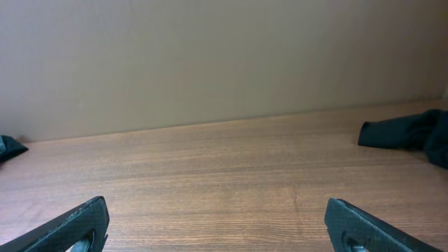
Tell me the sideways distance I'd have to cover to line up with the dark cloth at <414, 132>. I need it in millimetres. right by 334
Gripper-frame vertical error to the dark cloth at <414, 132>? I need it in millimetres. down by 103
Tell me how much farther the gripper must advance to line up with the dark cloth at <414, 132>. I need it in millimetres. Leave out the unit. 281
